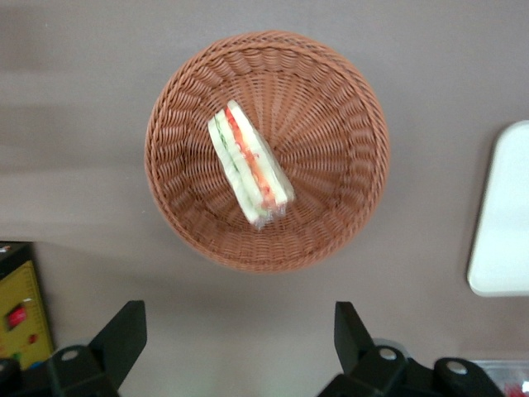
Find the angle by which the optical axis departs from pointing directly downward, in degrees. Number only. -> 18
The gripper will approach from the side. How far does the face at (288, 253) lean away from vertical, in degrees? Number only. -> 38
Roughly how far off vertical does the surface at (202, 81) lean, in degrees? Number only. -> 28
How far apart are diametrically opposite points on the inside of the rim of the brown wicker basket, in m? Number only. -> 0.27
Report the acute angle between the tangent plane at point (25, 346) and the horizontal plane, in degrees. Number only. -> 89
